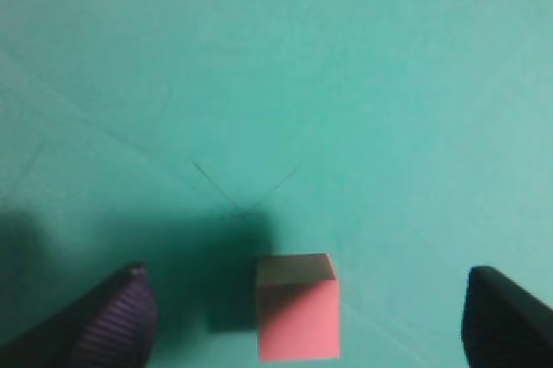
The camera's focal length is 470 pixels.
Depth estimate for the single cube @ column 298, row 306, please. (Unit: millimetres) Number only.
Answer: 174
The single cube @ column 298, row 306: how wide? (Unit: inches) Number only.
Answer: 1.2
